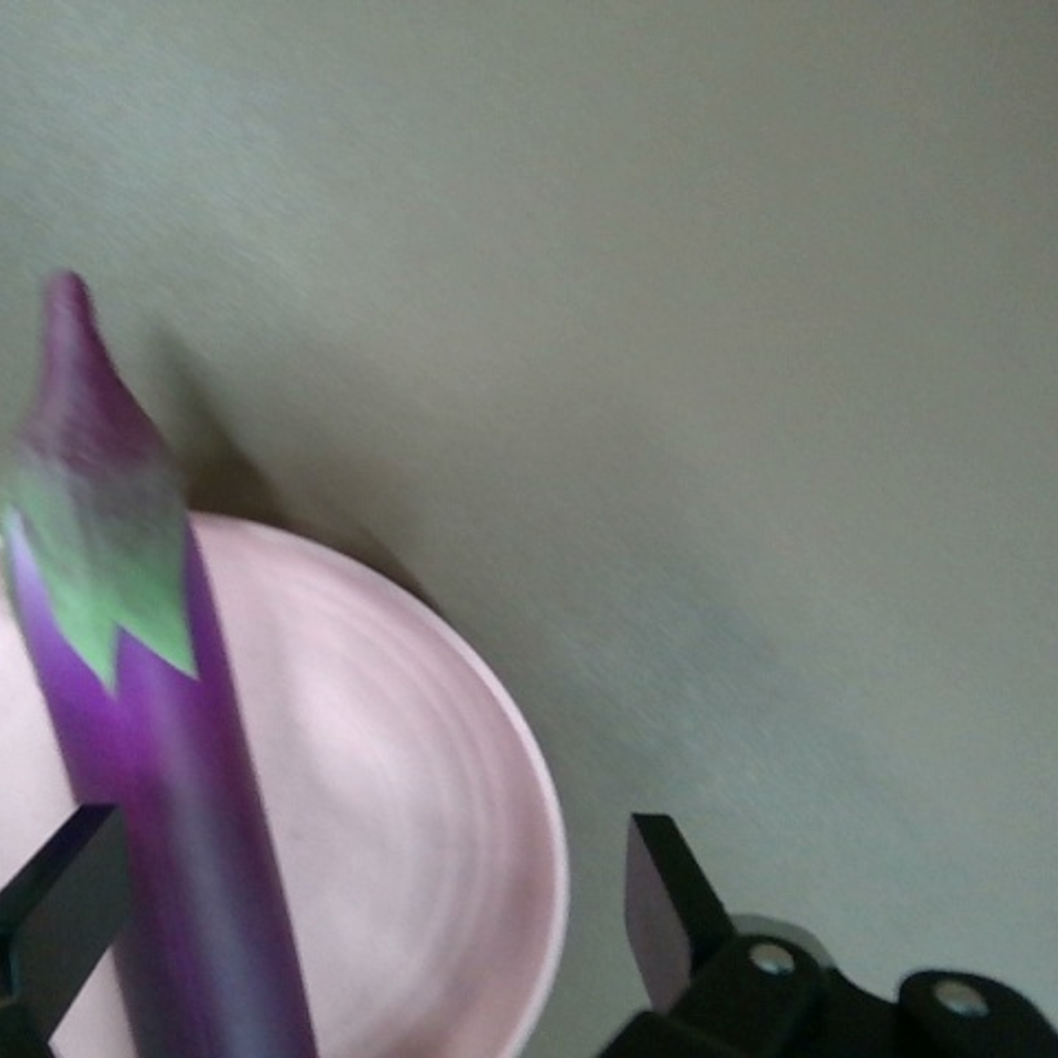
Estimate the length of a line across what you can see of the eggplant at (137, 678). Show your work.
True size ~ 3.4 cm
Edges: (46, 704), (225, 655)
Size in the image = sqrt((225 - 46)**2 + (704 - 655)**2) = 186 px
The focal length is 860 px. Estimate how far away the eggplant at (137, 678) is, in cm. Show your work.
Distance = focal length * true size / size in the image = 860 * 3.4 / 186 = 15.7 cm
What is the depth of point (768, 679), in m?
0.24
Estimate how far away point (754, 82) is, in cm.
20.4
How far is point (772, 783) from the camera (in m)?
0.24
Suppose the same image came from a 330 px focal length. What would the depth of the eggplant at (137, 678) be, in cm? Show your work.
Distance = focal length * true size / size in the image = 330 * 3.4 / 186 = 6.0 cm
